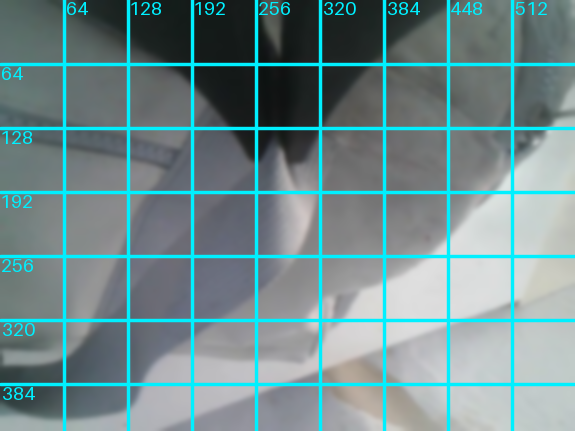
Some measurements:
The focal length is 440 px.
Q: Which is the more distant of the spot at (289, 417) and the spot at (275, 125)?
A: spot at (289, 417)
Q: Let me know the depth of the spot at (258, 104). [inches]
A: 3.4
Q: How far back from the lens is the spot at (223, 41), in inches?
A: 2.6
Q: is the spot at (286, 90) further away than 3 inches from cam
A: yes
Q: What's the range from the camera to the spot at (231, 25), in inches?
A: 2.4
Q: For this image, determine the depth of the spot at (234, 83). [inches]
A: 3.1
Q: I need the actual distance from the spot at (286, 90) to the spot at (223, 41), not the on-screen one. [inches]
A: 1.1
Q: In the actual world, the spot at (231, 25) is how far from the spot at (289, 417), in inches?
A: 17.1
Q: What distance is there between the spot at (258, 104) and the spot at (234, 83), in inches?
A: 0.4
